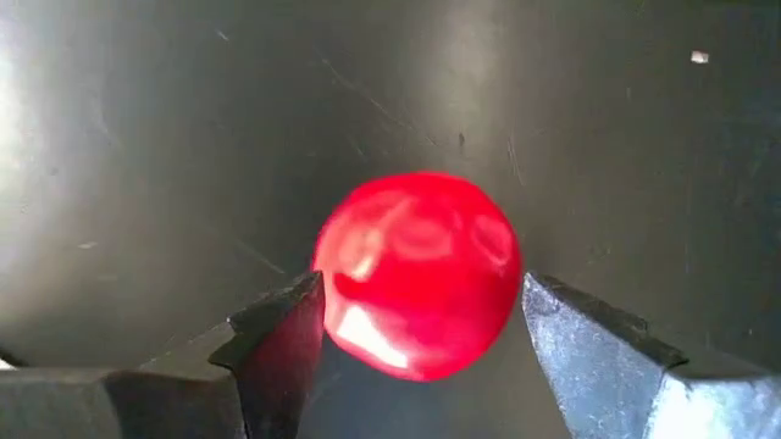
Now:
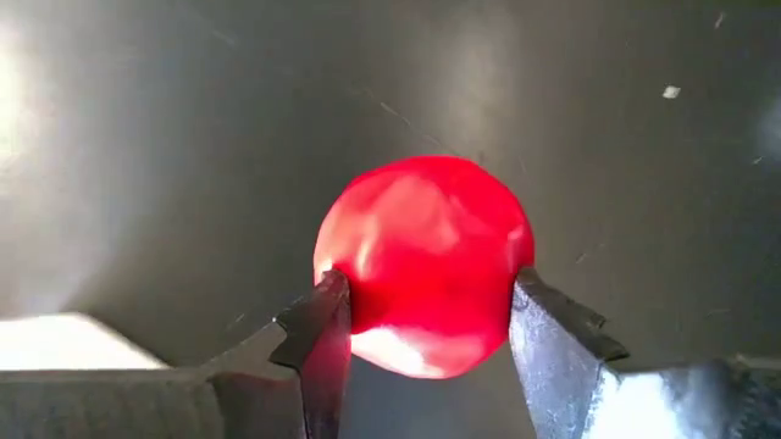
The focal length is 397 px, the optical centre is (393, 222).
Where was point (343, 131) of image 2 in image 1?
[316, 125]
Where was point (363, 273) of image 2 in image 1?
moved
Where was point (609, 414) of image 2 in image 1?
on the gripper
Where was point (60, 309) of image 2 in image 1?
out of view
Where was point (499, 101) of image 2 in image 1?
[499, 90]
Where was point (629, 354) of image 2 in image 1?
on the gripper
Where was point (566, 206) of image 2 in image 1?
[578, 214]
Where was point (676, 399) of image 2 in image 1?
on the gripper
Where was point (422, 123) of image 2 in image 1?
[409, 116]
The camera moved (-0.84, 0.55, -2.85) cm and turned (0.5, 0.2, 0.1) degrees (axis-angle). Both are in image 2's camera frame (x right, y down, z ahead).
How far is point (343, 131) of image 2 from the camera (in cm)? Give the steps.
In image 1: (316, 125)
Lens distortion: small
Corrected for the turn = (316, 125) rotated by (-0.5, -0.2, -0.1) degrees = (315, 129)
Shift in x = 315 − 343 = -28 px
Pixels from centre = 315 − 393 = -78 px
Depth = (focal length × move right − pixels from centre × move ahead) ÷ shift = (397 × (-0.84) − (-78) × (-2.85)) ÷ (-28) = (-333.48 − 222.3) ÷ (-28) = -555.78 ÷ (-28) = 19.8 cm
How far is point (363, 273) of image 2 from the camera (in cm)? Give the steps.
In image 1: it moved, so can't triangulate
Depth by eye ≈ 9.9 cm
